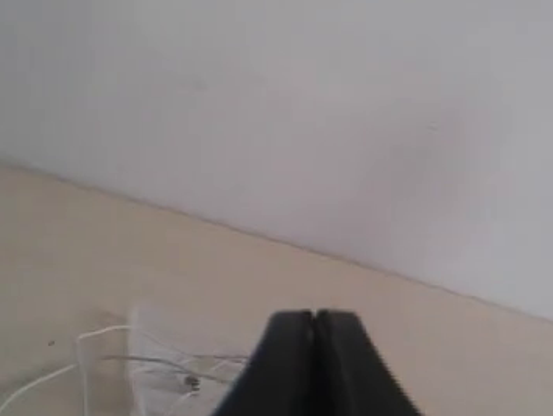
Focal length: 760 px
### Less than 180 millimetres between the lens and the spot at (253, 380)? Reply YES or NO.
YES

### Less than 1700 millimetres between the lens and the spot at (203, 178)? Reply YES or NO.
YES

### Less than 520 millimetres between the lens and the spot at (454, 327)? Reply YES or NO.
NO

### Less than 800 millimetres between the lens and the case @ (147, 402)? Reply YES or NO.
YES

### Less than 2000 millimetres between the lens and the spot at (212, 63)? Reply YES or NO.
YES

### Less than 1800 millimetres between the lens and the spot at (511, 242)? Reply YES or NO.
YES

